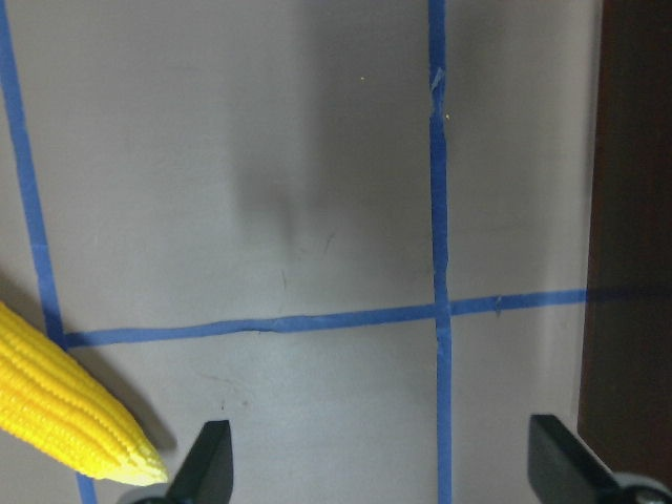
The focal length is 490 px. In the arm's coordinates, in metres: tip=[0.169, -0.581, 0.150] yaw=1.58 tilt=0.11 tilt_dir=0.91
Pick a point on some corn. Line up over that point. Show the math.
Corn: pixel (55, 406)
Where the gripper would land: (339, 300)
Gap right in the picture ≈ -0.161 m
Gap up in the picture ≈ -0.042 m
Picture right, in the arm's axes = (cos(yaw), sin(yaw)) = (cos(1.58), sin(1.58)) = (-0.009, 1.000)
Picture up, in the arm's axes = (-sin(yaw), cos(yaw)) = (-1.000, -0.009)
Move = gap right × picture right + gap up × picture up = -0.161 × (-0.009, 1.000) + (-0.042) × (-1.000, -0.009) = (0.043, -0.161) m
Target = tip + move = (0.169, -0.581) + (0.043, -0.161) = (0.212, -0.742) m
Length of the move = √(0.043² + (-0.161)²) = 0.167 m
Already lined up (within 0.02 m)? 0.167 ≥ 0.02, so no
